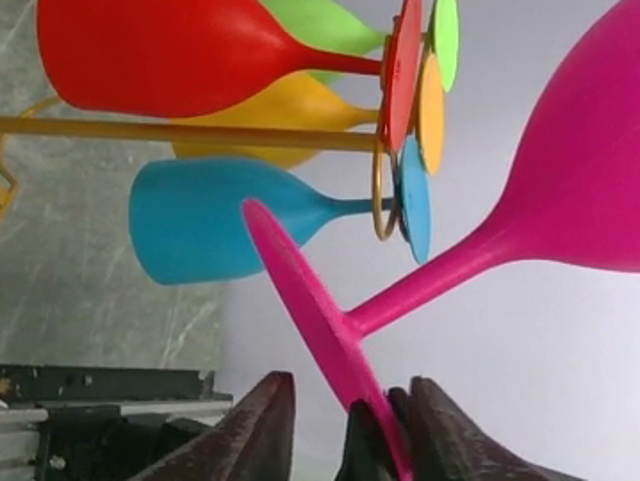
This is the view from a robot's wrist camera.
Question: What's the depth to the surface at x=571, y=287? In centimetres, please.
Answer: Approximately 87.6 centimetres.

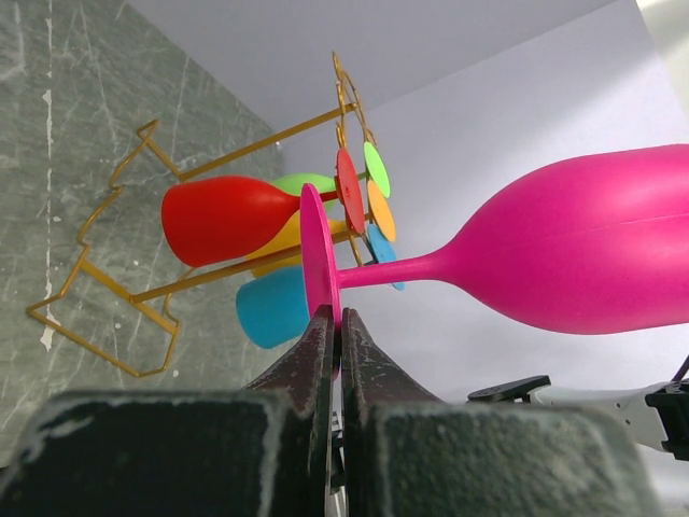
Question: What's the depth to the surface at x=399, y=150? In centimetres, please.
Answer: Approximately 103.9 centimetres.

